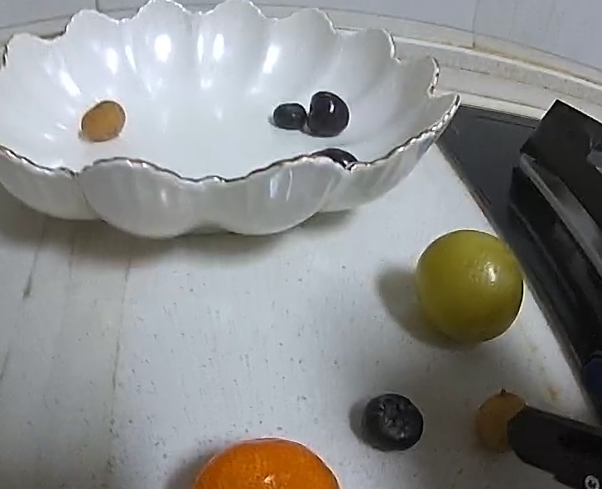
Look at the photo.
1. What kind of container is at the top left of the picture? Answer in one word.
Bowl
2. Estimate depth: the dark berry at (392, 421). I need it in cm. Reply in plain English.
From the viewpoint of this photo, the dark berry at (392, 421) is 16.9 cm away.
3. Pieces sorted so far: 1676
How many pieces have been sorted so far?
1676 pieces
4. Tell me how far it is between the white scalloped bowl at (170, 204) and the green round fruit at (470, 285). I need it in cm. Reply in plain English.
The distance of the white scalloped bowl at (170, 204) from the green round fruit at (470, 285) is about 12.0 cm.
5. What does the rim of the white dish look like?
It has a wavy, scalloped edge with a thin, darker gold-brown trim.
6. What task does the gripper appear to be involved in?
It seems to be picking up fruit from the counter and putting it in the bowl.
